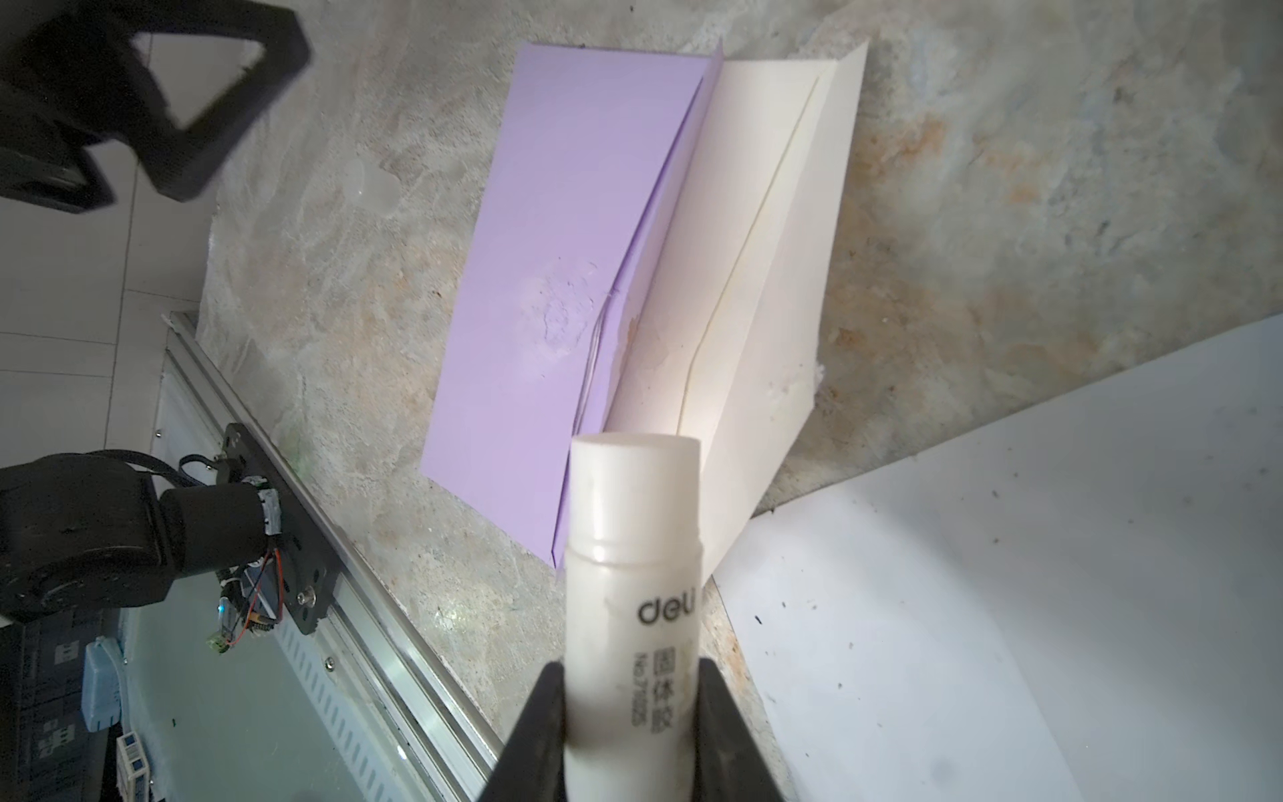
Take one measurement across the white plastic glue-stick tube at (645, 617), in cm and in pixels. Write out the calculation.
Real span: about 2.0 cm
Opposite edges: (566, 617), (699, 618)
Apparent span = sqrt((699 - 566)^2 + (618 - 617)^2) = 133 px
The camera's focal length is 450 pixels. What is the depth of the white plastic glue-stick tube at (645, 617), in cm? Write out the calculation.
Depth = focal length * real span / apparent span = 450 * 2.0 / 133 = 6.8 cm
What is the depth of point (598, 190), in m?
0.208
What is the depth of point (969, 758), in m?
0.144
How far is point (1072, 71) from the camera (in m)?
0.130
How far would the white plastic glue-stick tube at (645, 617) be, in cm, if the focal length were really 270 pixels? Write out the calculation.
Depth = focal length * real span / apparent span = 270 * 2.0 / 133 = 4.1 cm
